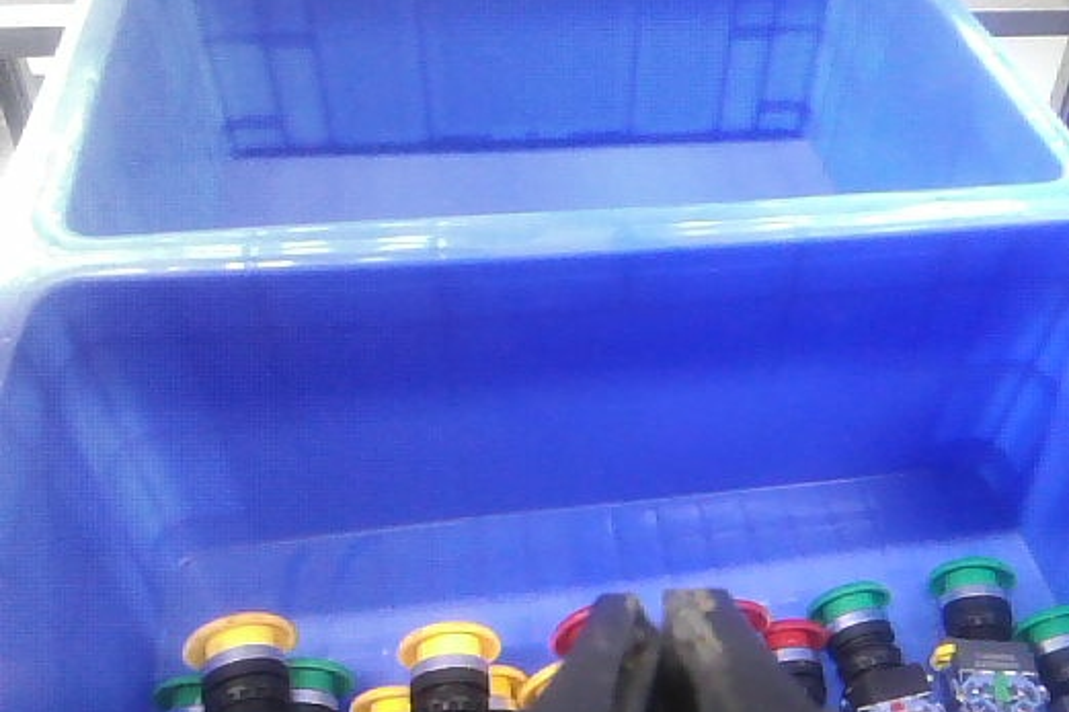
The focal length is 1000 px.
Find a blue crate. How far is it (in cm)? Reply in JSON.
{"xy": [618, 109], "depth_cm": 68.4}
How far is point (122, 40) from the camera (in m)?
0.462
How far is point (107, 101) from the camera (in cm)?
43.4
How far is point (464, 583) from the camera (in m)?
0.450
